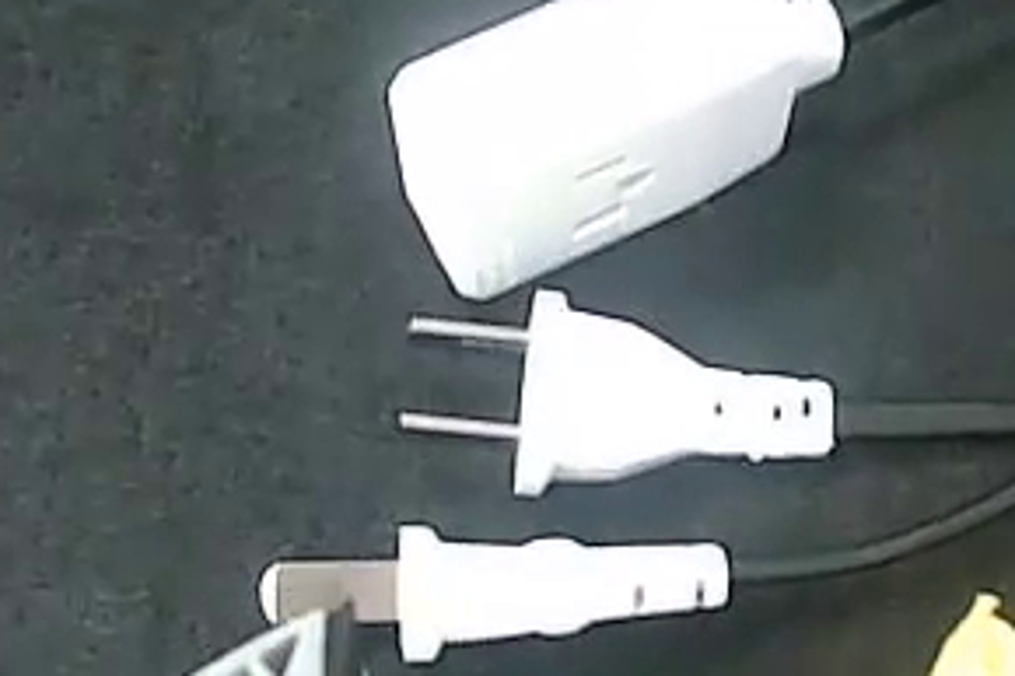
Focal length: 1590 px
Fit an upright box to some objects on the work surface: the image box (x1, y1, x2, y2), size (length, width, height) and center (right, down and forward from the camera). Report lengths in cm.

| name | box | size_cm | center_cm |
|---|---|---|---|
| white power plug | [259, 525, 732, 662] | [5.5, 1.3, 1.7] | [-0.2, 3.2, 18.4] |

